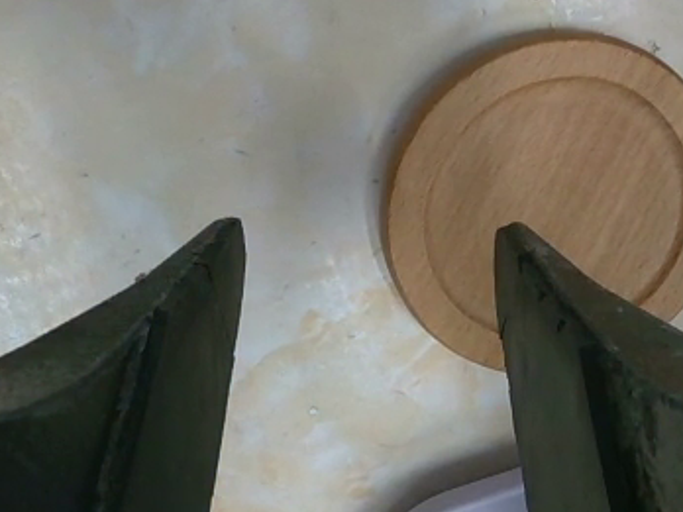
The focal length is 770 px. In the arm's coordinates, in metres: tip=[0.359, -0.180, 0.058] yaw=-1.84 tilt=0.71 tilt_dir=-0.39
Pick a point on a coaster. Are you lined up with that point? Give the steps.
Coaster: pixel (576, 138)
Spot straight below the gripper: (354, 193)
Error right in the image ~ 0.054 m
Error up in the image ~ 0.014 m
Image right, in the arm's axes = (cos(yaw), sin(yaw)) = (cos(-1.84), sin(-1.84)) = (-0.266, -0.964)
Image up, in the arm's axes = (-sin(yaw), cos(yaw)) = (0.964, -0.266)
Move = error right * image right + error up * image up = 0.054 * (-0.266, -0.964) + 0.014 * (0.964, -0.266) = (-0.001, -0.056) m
Target = tip + move = (0.359, -0.180) + (-0.001, -0.056) = (0.358, -0.236) m
Distance to move = sqrt((-0.001)**2 + (-0.056)**2) = 0.056 m
Lined up (within 0.02 m)? 0.056 >= 0.02, so no
